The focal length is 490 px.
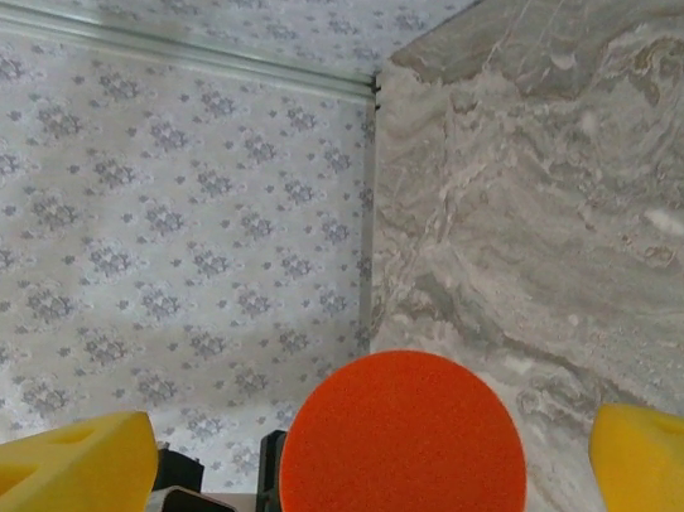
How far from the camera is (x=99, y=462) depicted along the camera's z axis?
79 millimetres

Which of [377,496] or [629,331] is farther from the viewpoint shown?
[629,331]

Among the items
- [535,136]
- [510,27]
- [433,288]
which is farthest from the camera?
[433,288]

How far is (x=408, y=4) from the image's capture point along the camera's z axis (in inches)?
22.38

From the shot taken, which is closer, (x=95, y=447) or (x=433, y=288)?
(x=95, y=447)

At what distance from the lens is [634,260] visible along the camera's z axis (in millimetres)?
373

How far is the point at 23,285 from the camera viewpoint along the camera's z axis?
62.2 centimetres

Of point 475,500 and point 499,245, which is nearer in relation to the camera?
point 475,500

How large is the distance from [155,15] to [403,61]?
329 millimetres

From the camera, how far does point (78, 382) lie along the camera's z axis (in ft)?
2.12

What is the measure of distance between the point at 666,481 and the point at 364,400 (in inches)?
2.27

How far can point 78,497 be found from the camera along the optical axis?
74 mm

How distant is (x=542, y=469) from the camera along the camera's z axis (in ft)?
1.47

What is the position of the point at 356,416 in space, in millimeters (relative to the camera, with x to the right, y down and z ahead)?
(3, 35, 108)

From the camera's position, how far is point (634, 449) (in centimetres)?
7.8

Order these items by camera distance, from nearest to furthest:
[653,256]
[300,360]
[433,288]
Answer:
[653,256] → [433,288] → [300,360]

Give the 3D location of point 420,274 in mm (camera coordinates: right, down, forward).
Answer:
(102, 23, 632)

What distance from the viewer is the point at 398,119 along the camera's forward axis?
694mm

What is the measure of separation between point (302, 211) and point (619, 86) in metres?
0.49

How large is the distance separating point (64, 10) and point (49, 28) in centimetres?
2.9

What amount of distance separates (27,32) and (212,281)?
388 millimetres

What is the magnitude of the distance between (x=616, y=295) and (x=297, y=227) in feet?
1.62

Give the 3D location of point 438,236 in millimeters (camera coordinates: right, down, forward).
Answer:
(119, -24, 601)
